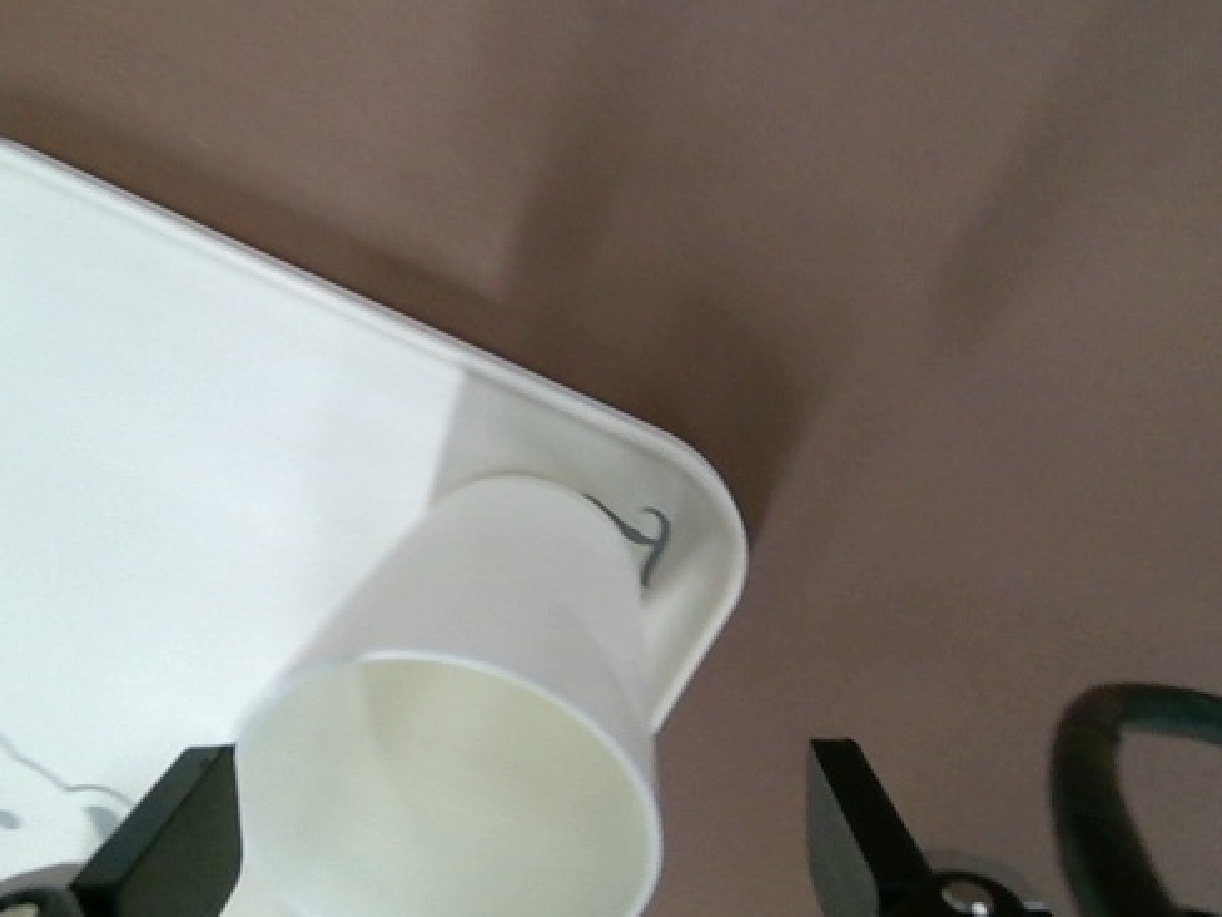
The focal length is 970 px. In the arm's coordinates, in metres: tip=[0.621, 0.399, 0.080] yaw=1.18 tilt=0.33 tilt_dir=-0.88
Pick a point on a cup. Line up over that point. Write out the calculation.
Cup: at (426, 845)
Going straight down, the gripper lands at: (590, 521)
Gap right in the picture: about -0.022 m
Gap up in the picture: about -0.035 m
Picture right, in the arm's axes = (cos(yaw), sin(yaw)) = (cos(1.18), sin(1.18)) = (0.381, 0.925)
Picture up, in the arm's axes = (-sin(yaw), cos(yaw)) = (-0.925, 0.381)
Move = gap right * picture right + gap up * picture up = -0.022 * (0.381, 0.925) + (-0.035) * (-0.925, 0.381) = (0.024, -0.034) m
New position = tip + move = (0.621, 0.399) + (0.024, -0.034) = (0.645, 0.365) m
Distance to move = sqrt(0.024^2 + (-0.034)^2) = 0.042 m
Lined up already (within 0.02 m)? 0.042 >= 0.02, so no
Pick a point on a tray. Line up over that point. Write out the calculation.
Tray: at (126, 449)
Going straight down, the gripper lands at: (590, 521)
Gap right in the picture: about -0.117 m
Gap up in the picture: about 0.013 m
Picture right, in the arm's axes = (cos(yaw), sin(yaw)) = (cos(1.18), sin(1.18)) = (0.381, 0.925)
Picture up, in the arm's axes = (-sin(yaw), cos(yaw)) = (-0.925, 0.381)
Move = gap right * picture right + gap up * picture up = -0.117 * (0.381, 0.925) + 0.013 * (-0.925, 0.381) = (-0.057, -0.103) m
New position = tip + move = (0.621, 0.399) + (-0.057, -0.103) = (0.564, 0.296) m
Distance to move = sqrt((-0.057)^2 + (-0.103)^2) = 0.118 m
Lined up already (within 0.02 m)? 0.118 >= 0.02, so no
